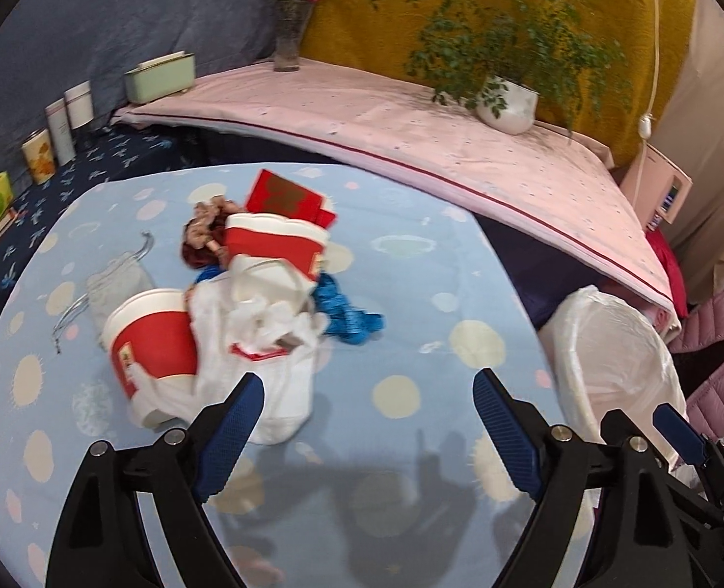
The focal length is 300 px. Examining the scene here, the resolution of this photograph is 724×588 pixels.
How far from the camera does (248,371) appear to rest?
17.5cm

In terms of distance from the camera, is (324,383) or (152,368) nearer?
(152,368)

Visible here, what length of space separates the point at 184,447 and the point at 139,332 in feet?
0.486

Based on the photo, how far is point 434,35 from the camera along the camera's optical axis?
0.500 meters

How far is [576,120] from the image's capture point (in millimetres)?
653

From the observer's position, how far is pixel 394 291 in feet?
0.903

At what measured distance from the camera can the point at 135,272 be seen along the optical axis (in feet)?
0.772

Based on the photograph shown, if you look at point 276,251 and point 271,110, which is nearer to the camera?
point 276,251

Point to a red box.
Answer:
[287,197]

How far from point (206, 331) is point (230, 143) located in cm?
55.8

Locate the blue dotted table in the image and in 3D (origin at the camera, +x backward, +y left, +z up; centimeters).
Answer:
(415, 314), at (-26.1, -4.6, -1.8)

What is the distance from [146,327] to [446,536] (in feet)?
0.808

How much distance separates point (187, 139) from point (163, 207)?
1.265 feet

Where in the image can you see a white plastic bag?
(262, 334)

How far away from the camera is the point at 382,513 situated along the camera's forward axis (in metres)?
0.155

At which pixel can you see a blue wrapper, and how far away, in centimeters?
(351, 309), 22.8 centimeters

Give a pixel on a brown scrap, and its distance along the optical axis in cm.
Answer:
[203, 231], 23.8 cm

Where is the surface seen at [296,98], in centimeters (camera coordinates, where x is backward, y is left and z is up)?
(-55.2, 14.5, 42.6)

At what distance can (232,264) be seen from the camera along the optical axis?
0.187m

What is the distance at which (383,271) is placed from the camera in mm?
290

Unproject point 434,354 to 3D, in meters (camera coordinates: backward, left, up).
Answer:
(-0.237, -0.059, -0.049)

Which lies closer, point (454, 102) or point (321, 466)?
point (321, 466)
